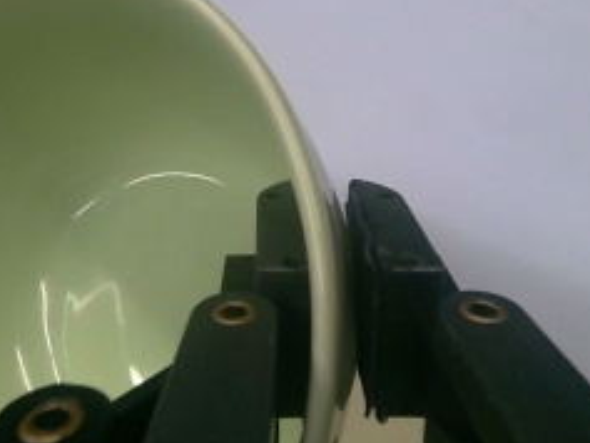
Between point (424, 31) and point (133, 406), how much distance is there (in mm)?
260

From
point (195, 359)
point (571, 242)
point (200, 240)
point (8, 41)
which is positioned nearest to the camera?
point (195, 359)

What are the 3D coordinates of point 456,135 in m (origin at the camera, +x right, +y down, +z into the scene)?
(0.070, -0.038, 0.236)

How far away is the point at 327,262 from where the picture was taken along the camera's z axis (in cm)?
8.0

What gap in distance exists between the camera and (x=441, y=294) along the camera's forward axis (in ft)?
0.250

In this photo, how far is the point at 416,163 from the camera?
23.3cm

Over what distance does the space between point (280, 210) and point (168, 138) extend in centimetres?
8.8

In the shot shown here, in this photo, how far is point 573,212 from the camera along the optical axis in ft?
0.664

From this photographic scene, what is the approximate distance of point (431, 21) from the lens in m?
0.281

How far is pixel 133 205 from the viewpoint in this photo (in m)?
0.179

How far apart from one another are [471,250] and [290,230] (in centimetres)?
13.4

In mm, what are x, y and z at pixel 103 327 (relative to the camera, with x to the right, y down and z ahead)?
(-61, 34, 173)

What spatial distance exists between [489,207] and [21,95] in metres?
0.170

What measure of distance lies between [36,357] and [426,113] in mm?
187

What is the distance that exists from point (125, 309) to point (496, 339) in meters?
0.133

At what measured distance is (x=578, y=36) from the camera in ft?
0.816

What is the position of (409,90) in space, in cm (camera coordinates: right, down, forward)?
(5.5, -6.3, 25.8)

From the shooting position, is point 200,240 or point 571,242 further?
point 571,242

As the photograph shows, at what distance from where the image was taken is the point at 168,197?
6.92 inches

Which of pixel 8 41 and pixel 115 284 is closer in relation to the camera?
pixel 8 41

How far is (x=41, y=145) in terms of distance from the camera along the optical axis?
17.1cm

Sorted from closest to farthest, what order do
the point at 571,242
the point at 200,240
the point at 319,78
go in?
the point at 200,240
the point at 571,242
the point at 319,78

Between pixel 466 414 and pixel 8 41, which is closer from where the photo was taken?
pixel 466 414
